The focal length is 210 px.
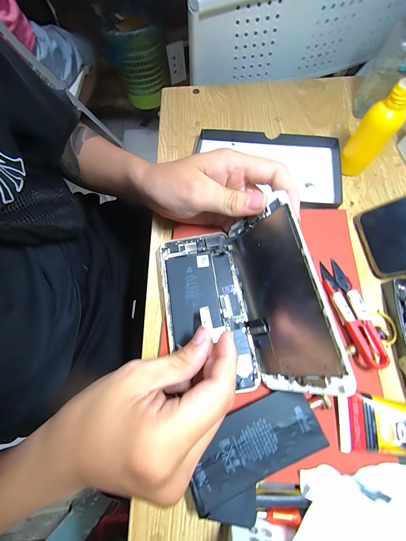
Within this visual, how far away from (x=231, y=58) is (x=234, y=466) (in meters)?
0.55

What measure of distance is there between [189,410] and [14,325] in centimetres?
25.1

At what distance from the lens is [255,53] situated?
0.34 metres

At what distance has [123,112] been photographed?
141.9 centimetres

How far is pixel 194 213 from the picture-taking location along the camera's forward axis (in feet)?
0.63

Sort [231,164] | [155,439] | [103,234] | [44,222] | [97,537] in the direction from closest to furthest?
[155,439] → [231,164] → [44,222] → [103,234] → [97,537]

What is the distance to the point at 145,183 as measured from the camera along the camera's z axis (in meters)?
0.20

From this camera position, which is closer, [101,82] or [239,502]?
[239,502]

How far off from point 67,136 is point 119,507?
33.38 inches

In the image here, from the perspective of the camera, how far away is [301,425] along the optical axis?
0.16 m

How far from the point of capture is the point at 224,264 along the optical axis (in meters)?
0.22

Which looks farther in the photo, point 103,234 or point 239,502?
point 103,234

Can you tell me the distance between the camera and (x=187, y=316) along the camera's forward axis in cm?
20.5

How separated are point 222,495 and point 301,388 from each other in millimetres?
97

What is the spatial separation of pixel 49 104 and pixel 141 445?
364 mm

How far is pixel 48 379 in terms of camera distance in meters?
0.26

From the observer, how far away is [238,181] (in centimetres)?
18.3

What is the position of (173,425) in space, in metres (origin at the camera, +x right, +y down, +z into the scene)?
(-0.016, 0.081, 0.110)

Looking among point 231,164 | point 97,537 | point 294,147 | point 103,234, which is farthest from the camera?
point 97,537

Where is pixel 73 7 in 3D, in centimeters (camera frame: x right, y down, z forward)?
(-71.0, -144.0, 114.7)

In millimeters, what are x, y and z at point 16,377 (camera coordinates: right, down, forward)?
(-207, 119, 233)

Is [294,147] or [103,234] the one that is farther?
[103,234]

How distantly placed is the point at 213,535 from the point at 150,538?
0.160 feet
